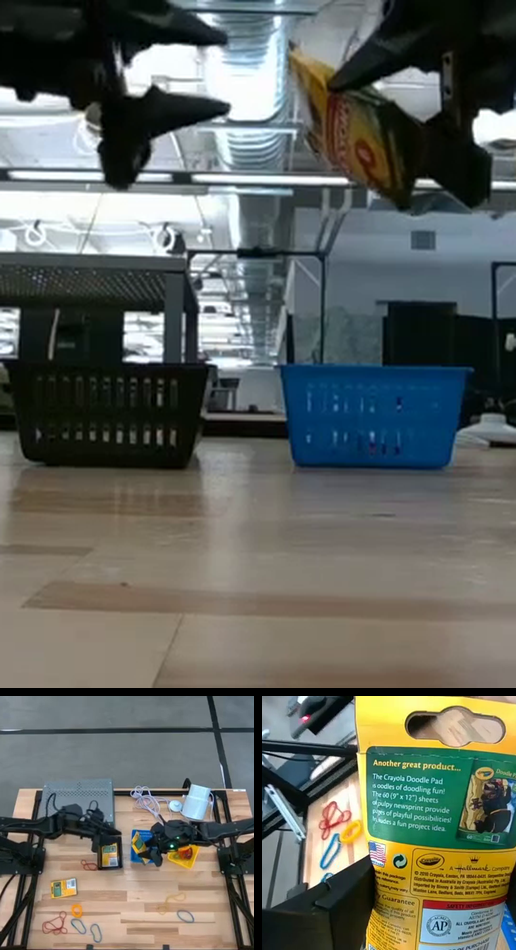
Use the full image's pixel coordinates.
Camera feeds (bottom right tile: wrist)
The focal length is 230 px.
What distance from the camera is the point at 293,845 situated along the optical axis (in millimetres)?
2238

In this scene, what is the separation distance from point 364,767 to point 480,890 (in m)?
0.060

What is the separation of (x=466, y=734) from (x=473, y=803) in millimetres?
406

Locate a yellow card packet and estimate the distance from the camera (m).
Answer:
(453, 831), 0.074 m

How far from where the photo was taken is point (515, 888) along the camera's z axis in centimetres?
8.3

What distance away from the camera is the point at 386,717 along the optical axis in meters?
0.070

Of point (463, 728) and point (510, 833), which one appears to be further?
point (463, 728)

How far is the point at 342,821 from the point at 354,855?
10.7cm

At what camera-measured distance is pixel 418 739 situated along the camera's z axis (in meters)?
0.068

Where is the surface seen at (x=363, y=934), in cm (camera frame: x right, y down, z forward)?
(-0.9, 4.1, 8.7)

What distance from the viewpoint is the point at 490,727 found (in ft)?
1.289

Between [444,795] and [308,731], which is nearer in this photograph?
[444,795]

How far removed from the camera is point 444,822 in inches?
2.90

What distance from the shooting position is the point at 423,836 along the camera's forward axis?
77mm

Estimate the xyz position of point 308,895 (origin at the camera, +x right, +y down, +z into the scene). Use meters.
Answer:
(-0.022, 0.020, 0.068)

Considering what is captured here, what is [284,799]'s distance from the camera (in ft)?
1.962

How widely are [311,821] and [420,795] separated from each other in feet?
1.872

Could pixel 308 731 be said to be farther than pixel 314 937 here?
Yes
